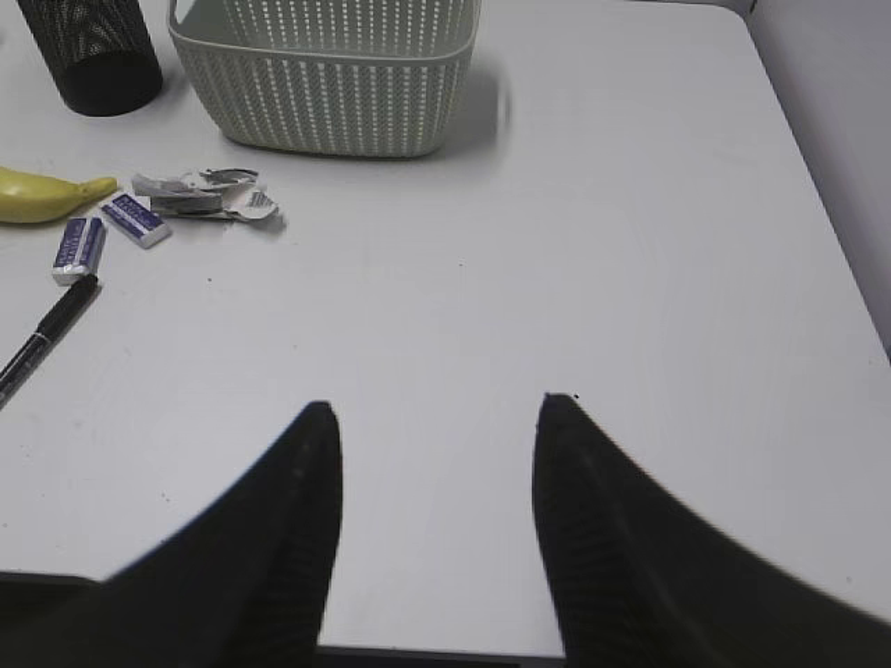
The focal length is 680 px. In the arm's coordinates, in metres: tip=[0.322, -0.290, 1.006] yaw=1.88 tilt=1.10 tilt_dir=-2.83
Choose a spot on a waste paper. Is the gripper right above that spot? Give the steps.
Waste paper: at (210, 195)
Where the gripper would land: below the image
Gap right in the image: about -0.147 m
Gap up in the image: about 0.287 m
Image right, in the arm's axes = (cos(yaw), sin(yaw)) = (cos(1.88), sin(1.88)) = (-0.304, 0.953)
Image up, in the arm's axes = (-sin(yaw), cos(yaw)) = (-0.953, -0.304)
Move = gap right * image right + gap up * image up = -0.147 * (-0.304, 0.953) + 0.287 * (-0.953, -0.304) = (-0.229, -0.227) m
Goal = tip + move = (0.322, -0.290) + (-0.229, -0.227) = (0.093, -0.517) m
Distance to move = sqrt((-0.229)^2 + (-0.227)^2) = 0.322 m
Lined up (within 0.02 m)? 0.322 >= 0.02, so no
